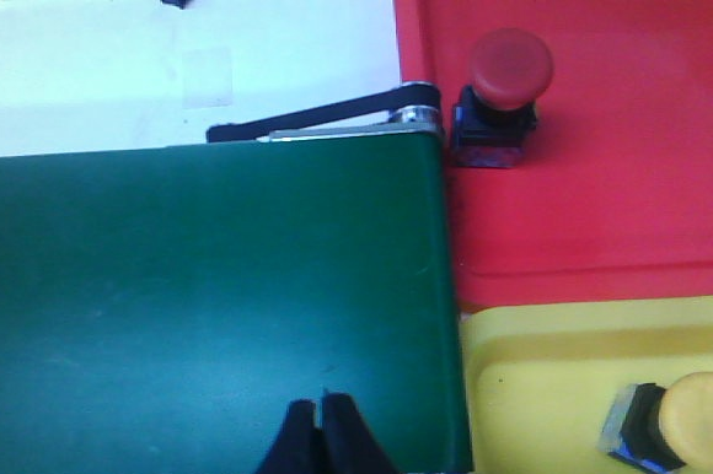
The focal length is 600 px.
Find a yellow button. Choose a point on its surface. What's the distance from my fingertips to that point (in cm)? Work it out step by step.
Where the fingertips would meet: at (331, 446), depth ~ 11.7 cm
Yellow button: at (679, 424), depth ~ 23.1 cm
Ahead = object depth - fingertip depth = 23.1 - 11.7 = 11.4 cm
Right of the fingertips ~ 13.4 cm
Down from the fingertips ~ 2.2 cm
Straight-line distance = sqrt(ahead**2 + right**2 + down**2) = sqrt(11.4**2 + 13.4**2 + 2.2**2) = 17.7 cm
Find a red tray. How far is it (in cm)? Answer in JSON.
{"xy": [615, 184], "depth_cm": 33.6}
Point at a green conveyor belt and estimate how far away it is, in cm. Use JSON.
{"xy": [186, 308], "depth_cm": 26.2}
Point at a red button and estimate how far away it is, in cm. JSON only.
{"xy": [510, 68], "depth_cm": 27.7}
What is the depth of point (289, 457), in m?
0.089
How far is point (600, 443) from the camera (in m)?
0.297
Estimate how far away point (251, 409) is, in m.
0.248
